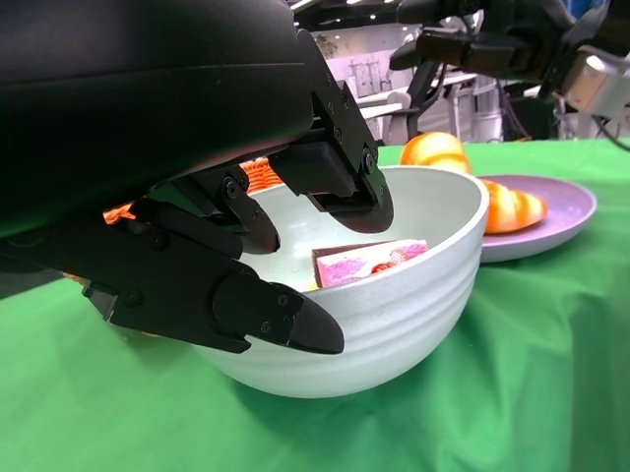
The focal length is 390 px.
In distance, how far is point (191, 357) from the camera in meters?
0.285

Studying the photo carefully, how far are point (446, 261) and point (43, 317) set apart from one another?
419 millimetres

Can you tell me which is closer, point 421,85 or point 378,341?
point 378,341

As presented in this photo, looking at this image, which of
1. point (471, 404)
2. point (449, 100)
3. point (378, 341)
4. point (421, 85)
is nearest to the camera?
point (378, 341)

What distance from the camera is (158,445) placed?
216 millimetres

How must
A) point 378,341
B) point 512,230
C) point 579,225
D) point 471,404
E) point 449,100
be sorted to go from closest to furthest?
point 378,341, point 471,404, point 579,225, point 512,230, point 449,100

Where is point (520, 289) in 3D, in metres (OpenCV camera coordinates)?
(0.145, 0.038, 0.279)

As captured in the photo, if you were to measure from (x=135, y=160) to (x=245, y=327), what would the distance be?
5.9cm

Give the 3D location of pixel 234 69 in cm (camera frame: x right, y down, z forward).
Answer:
(-1.9, -3.6, 8.2)

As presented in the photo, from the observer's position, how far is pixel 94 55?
6.3 centimetres

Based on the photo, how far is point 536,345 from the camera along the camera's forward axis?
0.228 metres

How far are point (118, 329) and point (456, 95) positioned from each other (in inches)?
114.34

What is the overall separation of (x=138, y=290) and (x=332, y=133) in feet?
0.266

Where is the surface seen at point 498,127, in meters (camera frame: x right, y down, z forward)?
(1.192, -0.738, 2.573)

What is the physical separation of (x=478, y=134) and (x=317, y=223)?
104.79 inches

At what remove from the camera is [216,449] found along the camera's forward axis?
20.6 centimetres

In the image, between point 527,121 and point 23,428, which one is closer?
point 23,428

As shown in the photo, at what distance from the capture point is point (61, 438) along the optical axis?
23.7 centimetres

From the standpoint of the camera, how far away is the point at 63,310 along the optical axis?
0.405 meters

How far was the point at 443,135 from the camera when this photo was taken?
372mm

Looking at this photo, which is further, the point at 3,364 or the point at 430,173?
the point at 3,364

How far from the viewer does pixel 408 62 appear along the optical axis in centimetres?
39.4

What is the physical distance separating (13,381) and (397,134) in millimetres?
1783
